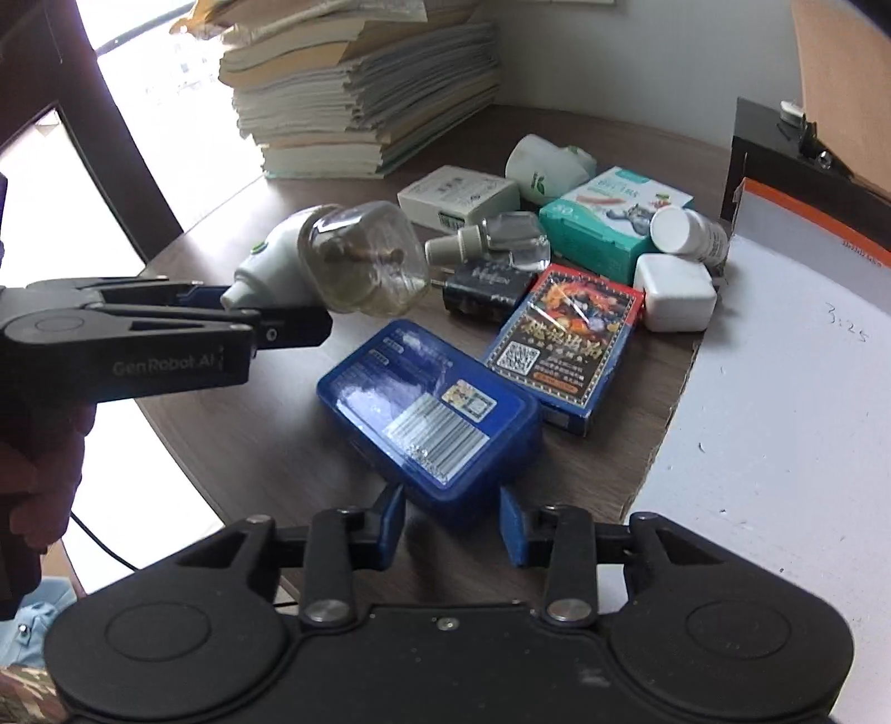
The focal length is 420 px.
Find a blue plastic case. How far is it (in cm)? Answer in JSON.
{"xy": [437, 423], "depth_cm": 15.8}
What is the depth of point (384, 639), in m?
0.05
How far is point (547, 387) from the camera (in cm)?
17.7
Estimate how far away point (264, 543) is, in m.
0.08
